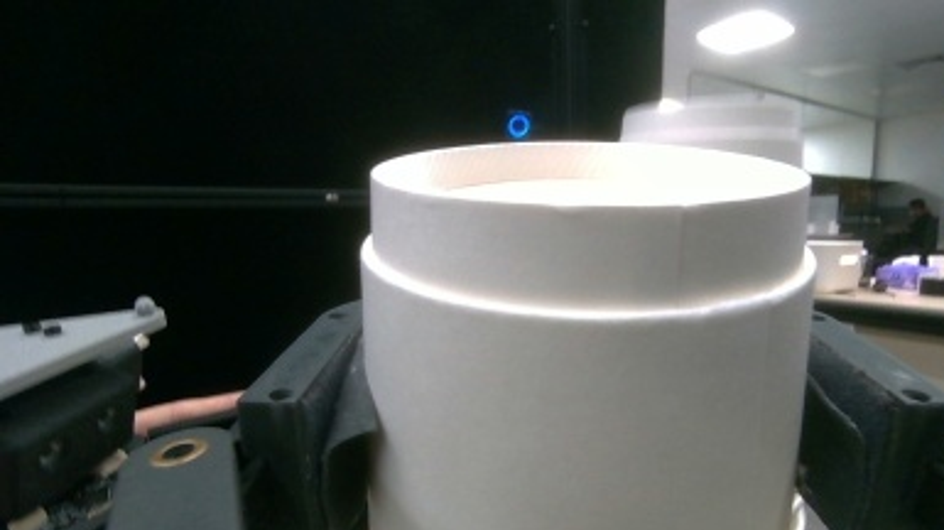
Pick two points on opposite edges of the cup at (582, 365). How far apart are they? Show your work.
Physical size: about 5.7 cm
Endpoints: (366, 365), (805, 365)
Size in pixels = 805 - 366 = 439 px
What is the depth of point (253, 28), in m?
1.052
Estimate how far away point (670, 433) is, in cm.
5.9
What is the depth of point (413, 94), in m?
1.290
